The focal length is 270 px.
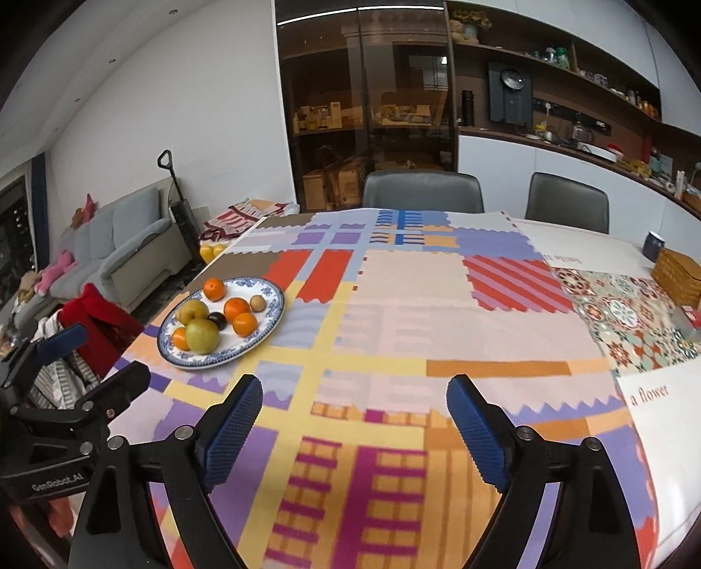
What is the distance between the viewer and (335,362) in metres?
0.31

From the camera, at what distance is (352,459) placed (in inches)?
8.47

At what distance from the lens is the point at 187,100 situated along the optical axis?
1.28 meters

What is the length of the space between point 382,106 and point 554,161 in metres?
0.96

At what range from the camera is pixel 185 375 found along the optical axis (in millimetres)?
302

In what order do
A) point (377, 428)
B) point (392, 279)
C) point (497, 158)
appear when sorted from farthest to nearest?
1. point (497, 158)
2. point (392, 279)
3. point (377, 428)

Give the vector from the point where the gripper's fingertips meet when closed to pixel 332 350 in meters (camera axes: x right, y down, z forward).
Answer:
(-0.028, 0.023, 0.199)

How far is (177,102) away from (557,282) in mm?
2435

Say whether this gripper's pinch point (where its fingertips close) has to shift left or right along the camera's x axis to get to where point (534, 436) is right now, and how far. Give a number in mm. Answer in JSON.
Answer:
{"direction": "right", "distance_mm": 58}

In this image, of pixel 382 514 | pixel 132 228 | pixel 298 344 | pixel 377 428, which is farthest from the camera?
pixel 132 228

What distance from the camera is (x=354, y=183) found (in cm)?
138.4

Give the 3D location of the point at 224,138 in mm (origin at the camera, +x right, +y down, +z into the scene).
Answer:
(-907, -1138, 1468)

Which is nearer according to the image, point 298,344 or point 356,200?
point 298,344

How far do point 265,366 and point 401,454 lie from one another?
19.0cm

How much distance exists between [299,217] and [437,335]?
58.3cm

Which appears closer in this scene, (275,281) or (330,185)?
(275,281)

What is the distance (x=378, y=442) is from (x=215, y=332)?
243mm

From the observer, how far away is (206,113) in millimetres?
1352

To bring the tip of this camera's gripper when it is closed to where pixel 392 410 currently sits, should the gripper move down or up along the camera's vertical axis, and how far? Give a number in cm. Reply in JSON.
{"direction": "down", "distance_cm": 7.2}

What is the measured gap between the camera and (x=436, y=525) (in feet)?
0.51

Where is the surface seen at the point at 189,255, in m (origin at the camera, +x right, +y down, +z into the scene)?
(-1.454, -0.406, 2.035)

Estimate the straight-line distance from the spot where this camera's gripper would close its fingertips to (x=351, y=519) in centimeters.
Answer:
14.7

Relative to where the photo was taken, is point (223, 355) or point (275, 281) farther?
point (275, 281)

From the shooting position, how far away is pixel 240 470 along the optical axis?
20.5cm

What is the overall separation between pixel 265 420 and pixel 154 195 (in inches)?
91.85

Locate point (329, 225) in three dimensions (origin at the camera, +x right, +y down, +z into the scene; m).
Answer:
(-0.065, -0.197, 0.675)

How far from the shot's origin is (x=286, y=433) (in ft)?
0.79
